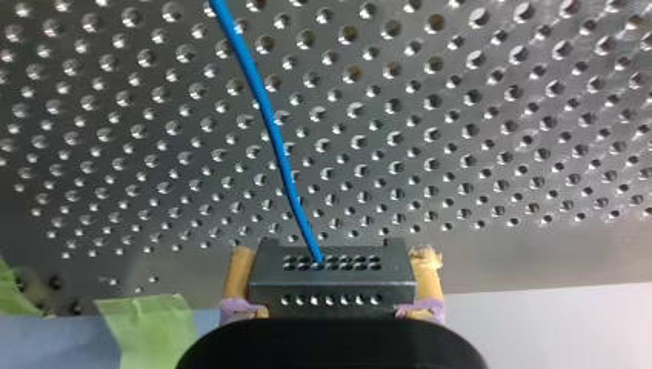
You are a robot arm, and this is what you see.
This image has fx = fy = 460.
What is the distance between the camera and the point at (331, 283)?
I'd estimate 10.7 centimetres.
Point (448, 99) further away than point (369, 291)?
yep
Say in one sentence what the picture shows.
The picture shows a gripper's two tan fingers on either side of a dark grey block with holes, with a blue cable leading to it in front of a perforated metal surface.
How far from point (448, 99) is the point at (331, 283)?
About 16.2 centimetres apart.
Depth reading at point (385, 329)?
8.3 centimetres.
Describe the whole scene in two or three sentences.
A dark grey block with two rows of round holes sits between two tan fingers that have purple material wrapped around them. A blue cable runs from the top of the view down to the block, in front of a shiny metal panel full of holes. Pieces of light green tape are visible at the lower left, and a rounded black shape fills the bottom centre.
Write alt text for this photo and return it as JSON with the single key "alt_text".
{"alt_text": "A blue cable running down a perforated metal panel to a dark grey block with rows of holes, held between two tan gripper fingers."}
